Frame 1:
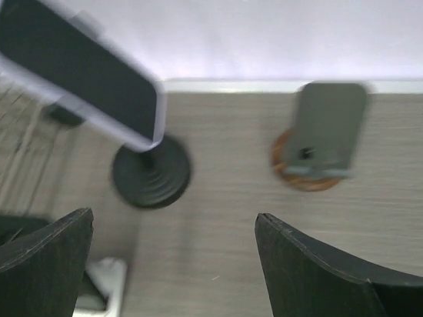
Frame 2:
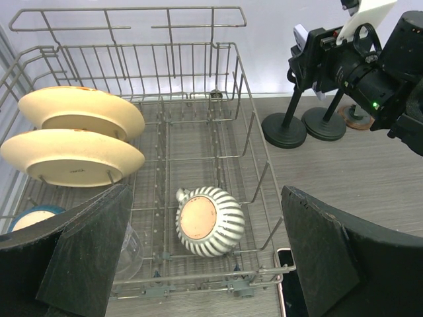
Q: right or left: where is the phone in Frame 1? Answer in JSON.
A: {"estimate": "left"}
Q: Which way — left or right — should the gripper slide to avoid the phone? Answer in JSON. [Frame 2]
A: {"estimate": "left"}
